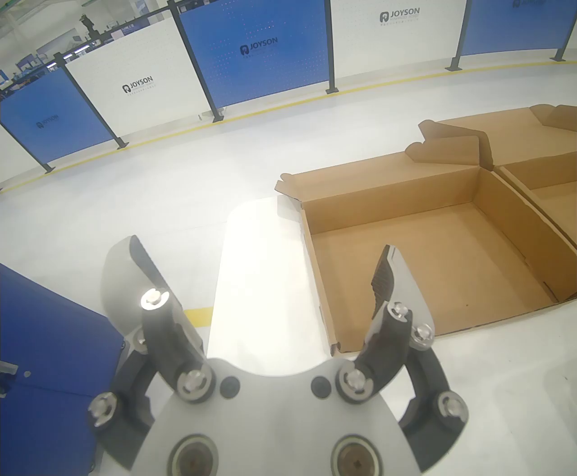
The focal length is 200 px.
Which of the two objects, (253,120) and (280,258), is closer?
(280,258)

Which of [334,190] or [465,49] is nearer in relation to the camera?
[334,190]

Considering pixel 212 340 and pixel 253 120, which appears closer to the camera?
pixel 212 340

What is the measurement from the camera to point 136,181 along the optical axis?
2.067m

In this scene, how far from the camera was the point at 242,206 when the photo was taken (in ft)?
1.706

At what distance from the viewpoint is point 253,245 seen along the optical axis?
0.425m

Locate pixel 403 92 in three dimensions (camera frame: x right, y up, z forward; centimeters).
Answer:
(132.8, 151.8, 211.8)

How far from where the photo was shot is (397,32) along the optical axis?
2107 mm

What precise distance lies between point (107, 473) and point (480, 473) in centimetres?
93.9

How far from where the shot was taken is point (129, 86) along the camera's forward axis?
90.95 inches

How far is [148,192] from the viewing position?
6.227 feet

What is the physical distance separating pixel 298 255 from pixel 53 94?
3716 millimetres

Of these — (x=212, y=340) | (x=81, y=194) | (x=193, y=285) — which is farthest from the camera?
(x=81, y=194)

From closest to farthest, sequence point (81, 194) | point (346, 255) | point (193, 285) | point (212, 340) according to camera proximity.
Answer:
point (212, 340)
point (346, 255)
point (193, 285)
point (81, 194)

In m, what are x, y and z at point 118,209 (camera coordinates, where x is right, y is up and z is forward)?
(-1.437, 0.244, 1.816)

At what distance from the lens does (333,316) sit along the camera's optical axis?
0.976ft

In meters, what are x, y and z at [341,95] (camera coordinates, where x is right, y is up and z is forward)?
(0.749, 1.636, 2.341)

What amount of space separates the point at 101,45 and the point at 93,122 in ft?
3.024

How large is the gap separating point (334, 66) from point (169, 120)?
2084mm

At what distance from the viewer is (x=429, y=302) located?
285mm

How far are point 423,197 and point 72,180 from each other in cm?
348.8

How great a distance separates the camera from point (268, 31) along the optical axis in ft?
6.259

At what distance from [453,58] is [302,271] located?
3520mm
